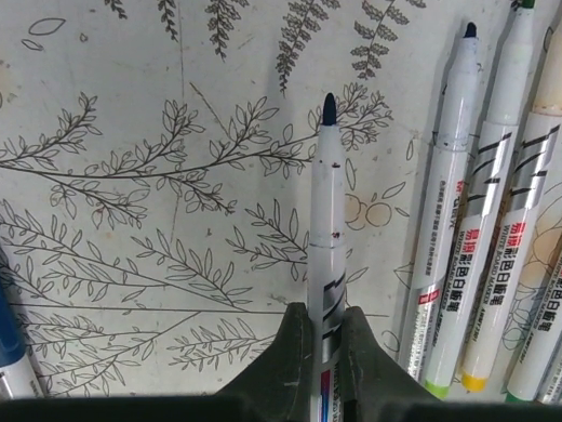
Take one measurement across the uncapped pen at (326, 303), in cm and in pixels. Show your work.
Real span ≈ 1.0 cm
Edge pixels: (305, 303), (343, 303)
Span in pixels = 343 − 305 = 38 px
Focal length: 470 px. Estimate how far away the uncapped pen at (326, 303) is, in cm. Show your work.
Distance from the camera = focal length × real span ÷ span in pixels = 470 × 1.0 ÷ 38 = 12.4 cm
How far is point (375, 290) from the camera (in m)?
0.16
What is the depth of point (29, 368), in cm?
15.2
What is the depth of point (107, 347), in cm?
15.7
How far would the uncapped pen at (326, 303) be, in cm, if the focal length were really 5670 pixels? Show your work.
Distance from the camera = focal length × real span ÷ span in pixels = 5670 × 1.0 ÷ 38 = 149.2 cm
